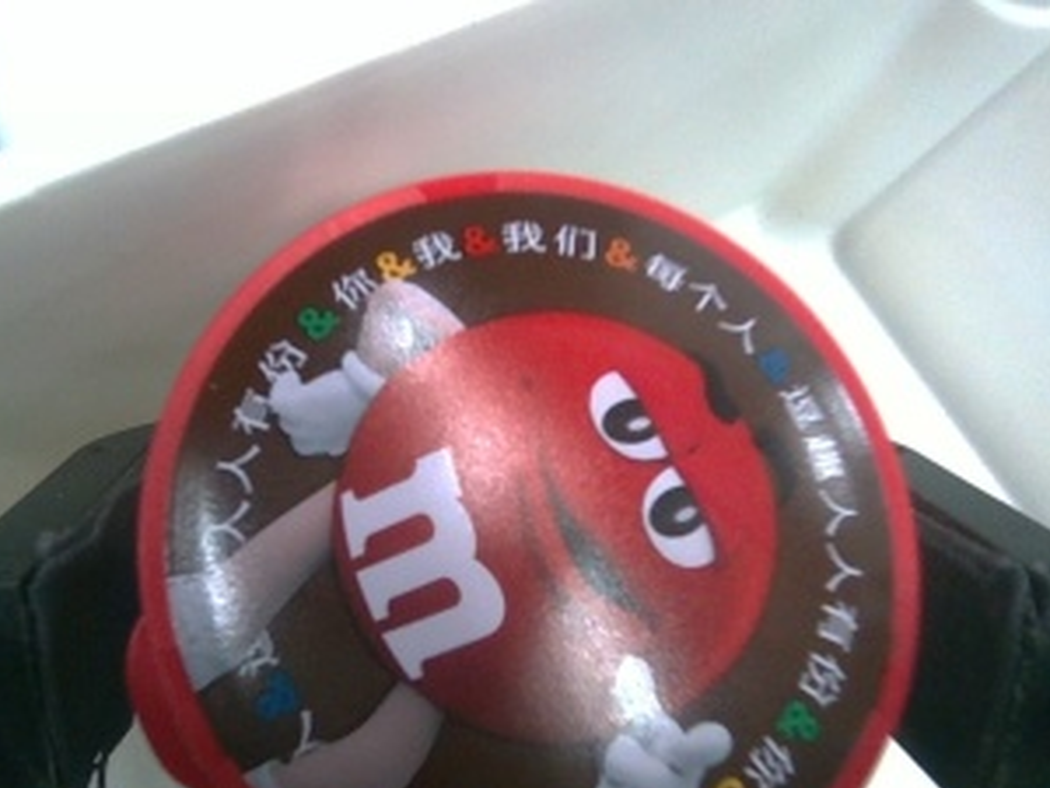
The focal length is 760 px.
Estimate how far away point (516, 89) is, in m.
0.08
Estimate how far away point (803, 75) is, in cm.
11.1
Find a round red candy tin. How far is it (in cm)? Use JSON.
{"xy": [530, 583], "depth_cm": 5.8}
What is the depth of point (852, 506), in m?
0.06
